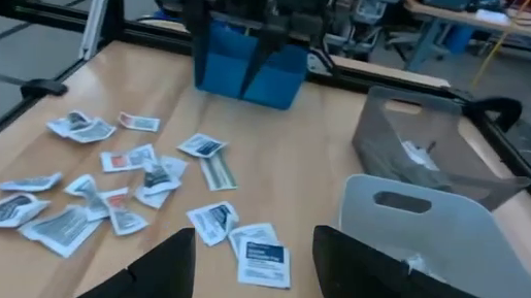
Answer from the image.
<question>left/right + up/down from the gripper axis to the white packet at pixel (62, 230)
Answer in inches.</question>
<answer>6.3 left, 3.8 down</answer>
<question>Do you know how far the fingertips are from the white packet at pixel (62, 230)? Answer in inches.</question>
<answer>10.2</answer>
